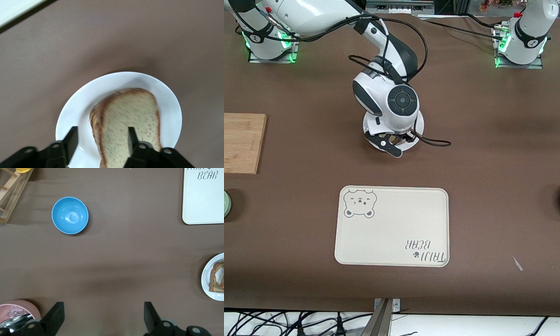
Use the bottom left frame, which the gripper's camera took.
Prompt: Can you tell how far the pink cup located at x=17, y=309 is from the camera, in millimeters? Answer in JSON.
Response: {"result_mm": 567}

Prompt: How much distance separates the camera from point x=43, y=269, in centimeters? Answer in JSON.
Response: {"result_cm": 57.4}

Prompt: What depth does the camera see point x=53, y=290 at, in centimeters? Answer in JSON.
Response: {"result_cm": 59.0}

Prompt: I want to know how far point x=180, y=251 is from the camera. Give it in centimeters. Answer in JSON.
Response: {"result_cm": 58.8}

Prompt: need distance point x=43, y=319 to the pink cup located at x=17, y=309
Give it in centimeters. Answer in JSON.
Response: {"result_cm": 59.6}

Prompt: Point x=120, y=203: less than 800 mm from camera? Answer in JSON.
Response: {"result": true}

